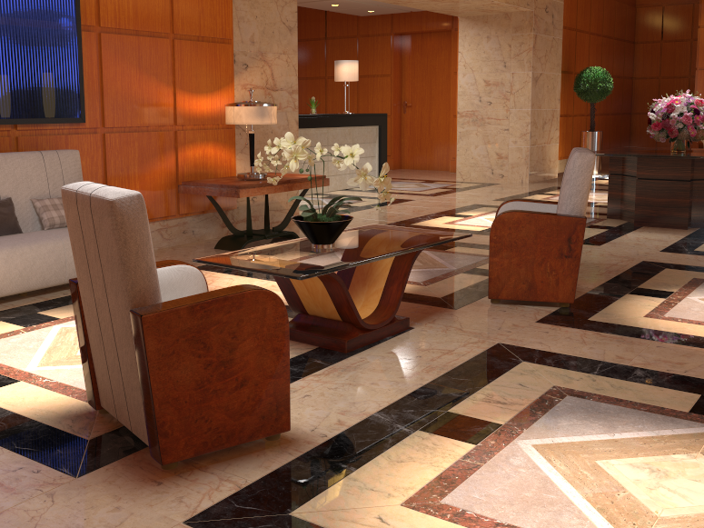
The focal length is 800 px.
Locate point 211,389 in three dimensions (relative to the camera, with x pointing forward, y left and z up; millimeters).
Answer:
(2779, 485, -431)

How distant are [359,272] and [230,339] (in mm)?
1942

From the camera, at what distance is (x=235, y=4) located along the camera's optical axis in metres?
7.57

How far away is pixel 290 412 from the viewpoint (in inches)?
118

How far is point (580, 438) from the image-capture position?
3087 mm

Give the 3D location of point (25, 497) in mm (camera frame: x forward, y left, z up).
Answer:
(2580, 1046, -748)

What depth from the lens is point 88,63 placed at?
621 cm

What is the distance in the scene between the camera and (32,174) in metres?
5.58

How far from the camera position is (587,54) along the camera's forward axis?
15.9 meters

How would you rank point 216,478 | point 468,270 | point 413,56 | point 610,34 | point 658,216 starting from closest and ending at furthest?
point 216,478 → point 468,270 → point 658,216 → point 413,56 → point 610,34

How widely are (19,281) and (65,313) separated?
48cm

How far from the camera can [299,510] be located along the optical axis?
2524 mm

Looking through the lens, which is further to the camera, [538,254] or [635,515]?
[538,254]

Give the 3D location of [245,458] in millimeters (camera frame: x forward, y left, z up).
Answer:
(2883, 378, -689)

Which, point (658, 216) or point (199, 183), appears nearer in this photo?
point (199, 183)

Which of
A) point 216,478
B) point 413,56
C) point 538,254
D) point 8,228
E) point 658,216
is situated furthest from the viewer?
point 413,56

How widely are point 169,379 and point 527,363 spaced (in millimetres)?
1951

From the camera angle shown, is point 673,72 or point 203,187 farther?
point 673,72

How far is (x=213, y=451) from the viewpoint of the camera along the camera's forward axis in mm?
2827

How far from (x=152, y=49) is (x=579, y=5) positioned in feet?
35.6

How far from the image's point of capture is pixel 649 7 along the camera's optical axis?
714 inches

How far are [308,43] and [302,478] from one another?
1501 cm

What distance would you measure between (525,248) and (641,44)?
15.3 meters
